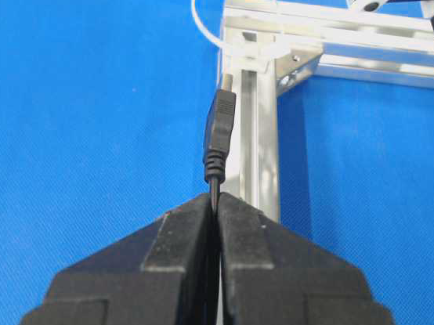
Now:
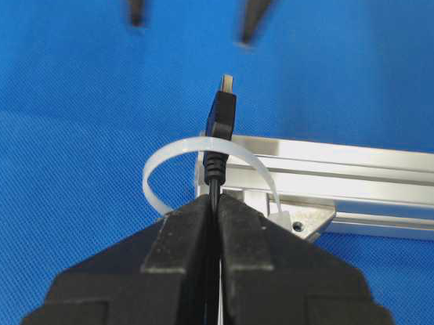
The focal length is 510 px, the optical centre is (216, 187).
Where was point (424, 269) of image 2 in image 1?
[388, 102]
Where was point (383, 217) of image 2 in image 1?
[358, 60]
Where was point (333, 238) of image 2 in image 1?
[321, 80]
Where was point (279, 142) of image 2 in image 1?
[283, 4]
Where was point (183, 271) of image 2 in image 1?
on the gripper
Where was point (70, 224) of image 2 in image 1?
[131, 62]
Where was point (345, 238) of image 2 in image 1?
[331, 80]
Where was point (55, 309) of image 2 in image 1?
on the gripper
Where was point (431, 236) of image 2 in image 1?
[394, 79]
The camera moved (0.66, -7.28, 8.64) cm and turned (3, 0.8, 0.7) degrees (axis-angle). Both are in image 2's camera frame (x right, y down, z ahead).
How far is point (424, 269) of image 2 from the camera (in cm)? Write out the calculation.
Match in image 1: (388, 102)
Lens distortion: small
Without the rotation = (388, 102) rotated by (-3, -0.8, -0.7) degrees = (378, 128)
Parallax in y = 128 - 269 = -141 px
Pixels from centre = 128 - 187 = -59 px
Depth = (focal length × move down - pixels from centre × move ahead) / parallax = (510 × (-7.28) - (-59) × 8.64) / (-141) = (-3712.8 - (-509.76)) / (-141) = -3203.04 / (-141) = 22.7 cm
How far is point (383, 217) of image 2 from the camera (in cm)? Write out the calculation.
Match in image 1: (358, 60)
Lens distortion: small
Without the rotation = (358, 60) rotated by (-3, -0.8, -0.7) degrees = (347, 87)
Parallax in y = 87 - 217 = -130 px
Pixels from centre = 87 - 187 = -100 px
Depth = (focal length × move down - pixels from centre × move ahead) / parallax = (510 × (-7.28) - (-100) × 8.64) / (-130) = (-3712.8 - (-864)) / (-130) = -2848.8 / (-130) = 21.9 cm
